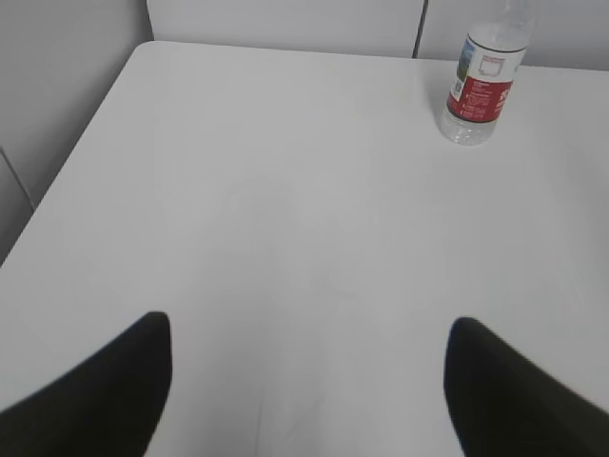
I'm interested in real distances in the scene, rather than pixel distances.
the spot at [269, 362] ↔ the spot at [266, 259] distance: 94 mm.
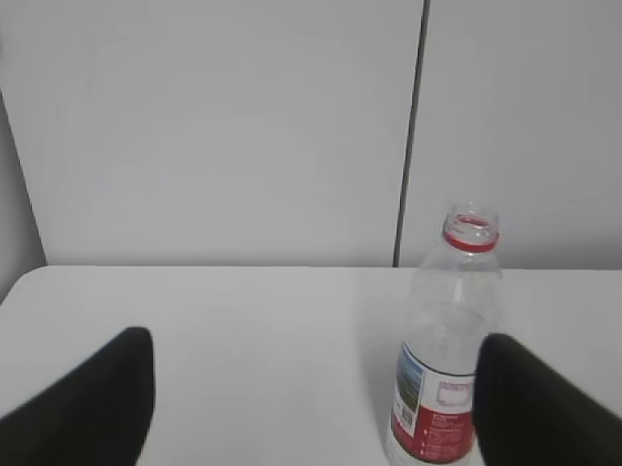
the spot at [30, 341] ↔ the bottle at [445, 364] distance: 383 mm.
